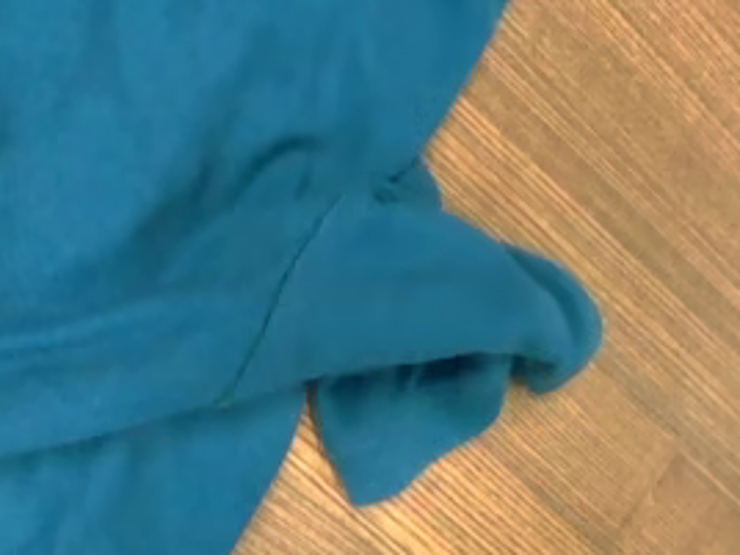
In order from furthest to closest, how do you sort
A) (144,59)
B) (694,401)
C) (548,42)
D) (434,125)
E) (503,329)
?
(694,401) → (548,42) → (434,125) → (503,329) → (144,59)

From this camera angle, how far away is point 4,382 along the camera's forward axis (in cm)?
21.8

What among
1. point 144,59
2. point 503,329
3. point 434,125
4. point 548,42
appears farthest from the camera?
point 548,42

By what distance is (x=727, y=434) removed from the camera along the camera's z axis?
1.208 feet

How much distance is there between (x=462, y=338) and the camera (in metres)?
0.26

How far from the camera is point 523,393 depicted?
32.4 cm

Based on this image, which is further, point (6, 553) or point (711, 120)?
point (711, 120)

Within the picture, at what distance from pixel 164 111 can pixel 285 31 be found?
4.3cm

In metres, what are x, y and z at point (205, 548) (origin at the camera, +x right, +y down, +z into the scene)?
(-0.048, 0.079, 0.254)

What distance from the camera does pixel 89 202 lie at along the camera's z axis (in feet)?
0.79

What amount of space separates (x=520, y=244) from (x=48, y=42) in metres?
0.17

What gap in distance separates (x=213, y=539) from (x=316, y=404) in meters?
0.05

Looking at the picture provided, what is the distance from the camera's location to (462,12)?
0.30 meters

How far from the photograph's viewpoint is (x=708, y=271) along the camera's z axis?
366mm

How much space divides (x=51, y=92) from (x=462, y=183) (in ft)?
0.47

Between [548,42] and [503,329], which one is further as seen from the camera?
[548,42]

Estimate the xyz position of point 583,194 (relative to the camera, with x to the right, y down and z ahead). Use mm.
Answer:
(75, -29, 339)

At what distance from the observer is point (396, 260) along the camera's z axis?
25.4 cm

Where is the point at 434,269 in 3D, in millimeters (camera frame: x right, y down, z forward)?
(17, -2, 259)

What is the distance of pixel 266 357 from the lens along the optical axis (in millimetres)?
235

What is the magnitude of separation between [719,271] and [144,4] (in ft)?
0.80

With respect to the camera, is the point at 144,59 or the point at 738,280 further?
the point at 738,280

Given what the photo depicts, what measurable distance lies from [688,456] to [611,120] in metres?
0.13
